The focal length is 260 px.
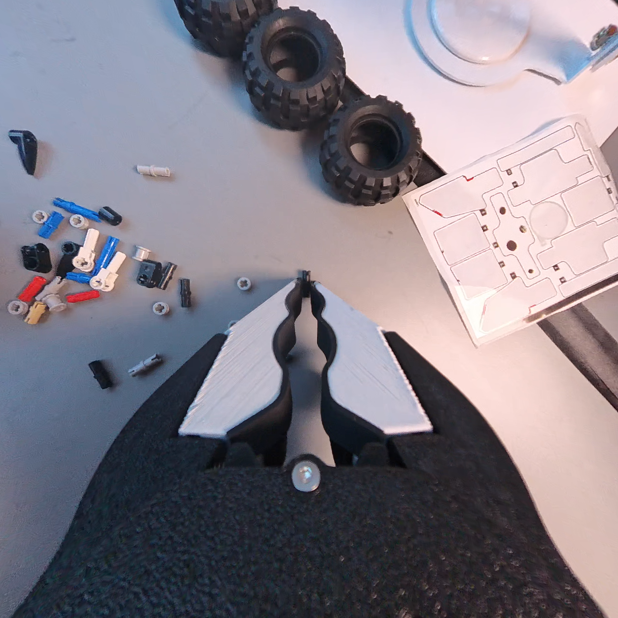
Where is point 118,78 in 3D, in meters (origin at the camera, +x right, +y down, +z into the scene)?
(-0.111, -0.135, 0.152)

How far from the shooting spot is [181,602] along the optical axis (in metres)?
0.038

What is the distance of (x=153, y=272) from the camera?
0.142 metres

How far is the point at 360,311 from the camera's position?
158mm

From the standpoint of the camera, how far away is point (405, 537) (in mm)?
44

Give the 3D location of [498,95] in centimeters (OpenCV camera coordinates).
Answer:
(12.0, -13.6, 16.5)

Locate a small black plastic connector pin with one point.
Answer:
(304, 276)

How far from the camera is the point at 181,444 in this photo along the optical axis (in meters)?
0.061

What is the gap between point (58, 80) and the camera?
0.149 meters

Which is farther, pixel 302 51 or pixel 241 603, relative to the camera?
pixel 302 51

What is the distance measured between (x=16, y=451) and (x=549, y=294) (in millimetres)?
321

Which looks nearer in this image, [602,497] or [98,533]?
[98,533]

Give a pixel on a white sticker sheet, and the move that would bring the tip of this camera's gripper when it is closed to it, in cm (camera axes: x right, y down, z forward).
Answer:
(521, 230), offset (13.4, -3.5, 1.0)

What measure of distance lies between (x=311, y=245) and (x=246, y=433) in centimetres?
11.7

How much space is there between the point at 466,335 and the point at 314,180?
0.440 ft

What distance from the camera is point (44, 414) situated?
14.2cm

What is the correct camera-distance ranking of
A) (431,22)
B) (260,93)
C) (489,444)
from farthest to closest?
(431,22)
(260,93)
(489,444)

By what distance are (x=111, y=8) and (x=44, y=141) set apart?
0.289 ft

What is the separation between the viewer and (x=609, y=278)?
0.529ft
